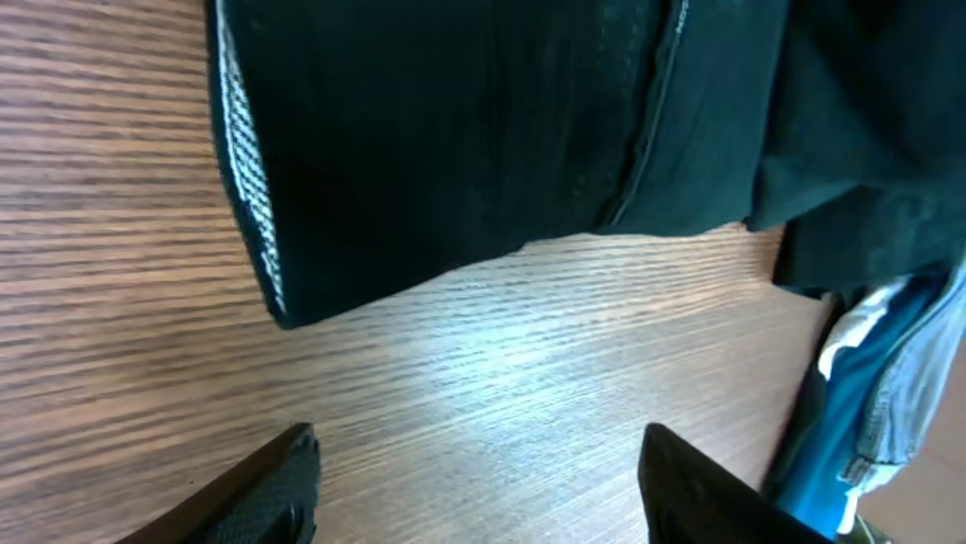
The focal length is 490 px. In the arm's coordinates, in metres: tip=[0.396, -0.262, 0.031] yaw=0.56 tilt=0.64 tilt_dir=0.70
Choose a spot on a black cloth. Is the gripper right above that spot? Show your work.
Black cloth: pixel (480, 126)
Going straight down, the gripper lands at: (380, 351)
Offset right in the picture ≈ 0.010 m
Offset up in the picture ≈ 0.059 m
Picture right, in the arm's axes = (cos(yaw), sin(yaw)) = (cos(0.56), sin(0.56)) = (0.847, 0.531)
Picture up, in the arm's axes = (-sin(yaw), cos(yaw)) = (-0.531, 0.847)
Move = offset right × picture right + offset up × picture up = 0.010 × (0.847, 0.531) + 0.059 × (-0.531, 0.847) = (-0.023, 0.055) m
Goal = tip + move = (0.396, -0.262) + (-0.023, 0.055) = (0.373, -0.207) m
Length of the move = √((-0.023)² + 0.055²) = 0.060 m
Lined up (within 0.02 m)? 0.060 ≥ 0.02, so no
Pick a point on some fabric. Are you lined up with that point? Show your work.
Fabric: pixel (812, 497)
Going straight down, the gripper lands at: (380, 351)
Offset right in the picture ≈ 0.367 m
Offset up in the picture ≈ -0.256 m
Picture right, in the arm's axes = (cos(yaw), sin(yaw)) = (cos(0.56), sin(0.56)) = (0.847, 0.531)
Picture up, in the arm's axes = (-sin(yaw), cos(yaw)) = (-0.531, 0.847)
Move = offset right × picture right + offset up × picture up = 0.367 × (0.847, 0.531) + (-0.256) × (-0.531, 0.847) = (0.447, -0.022) m
Goal = tip + move = (0.396, -0.262) + (0.447, -0.022) = (0.843, -0.284) m
Length of the move = √(0.447² + (-0.022)²) = 0.448 m
Lined up (within 0.02 m)? 0.448 ≥ 0.02, so no
